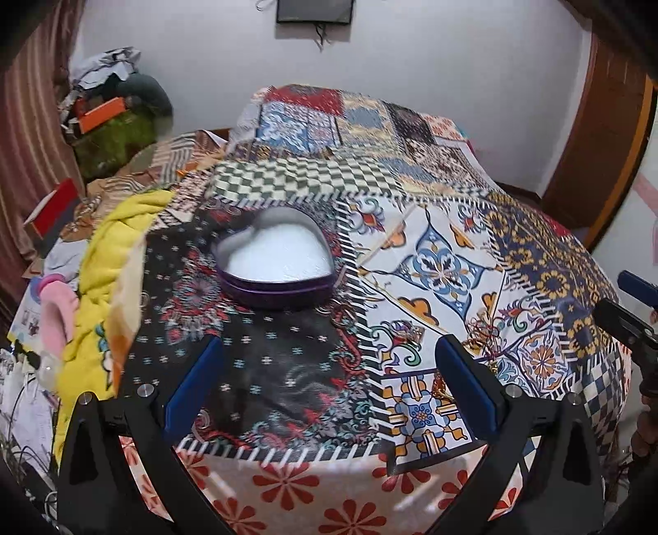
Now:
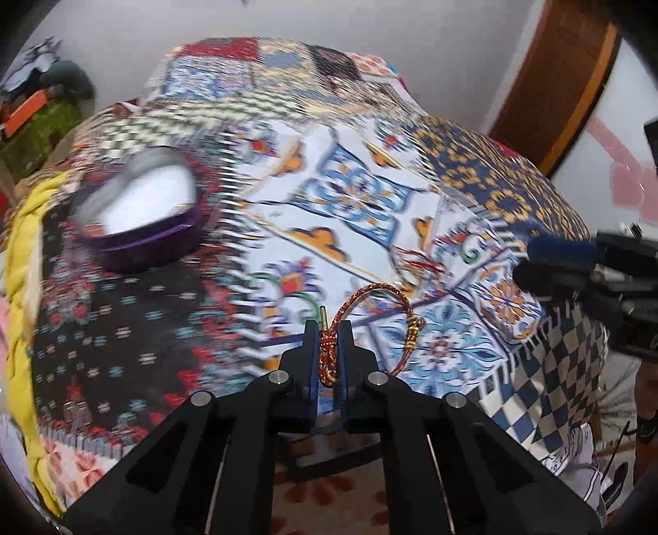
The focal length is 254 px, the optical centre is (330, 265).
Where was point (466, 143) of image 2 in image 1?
[526, 225]
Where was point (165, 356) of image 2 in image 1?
[306, 382]
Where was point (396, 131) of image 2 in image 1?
[474, 214]
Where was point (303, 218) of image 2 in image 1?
[406, 288]
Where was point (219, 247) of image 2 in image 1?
[347, 305]
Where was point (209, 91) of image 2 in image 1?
[301, 142]
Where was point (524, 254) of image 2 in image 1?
[560, 324]
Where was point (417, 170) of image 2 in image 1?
[487, 251]
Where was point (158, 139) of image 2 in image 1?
[274, 192]
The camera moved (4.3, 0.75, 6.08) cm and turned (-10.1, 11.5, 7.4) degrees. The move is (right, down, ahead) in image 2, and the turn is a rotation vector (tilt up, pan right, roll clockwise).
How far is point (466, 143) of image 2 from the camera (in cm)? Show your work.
Same point in image 1: (526, 225)
Lens distortion: too large to triangulate
Depth by eye: about 24.9 cm
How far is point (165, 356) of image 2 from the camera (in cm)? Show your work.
Same point in image 1: (306, 382)
Lens distortion: too large to triangulate
Depth by eye: about 10.1 cm
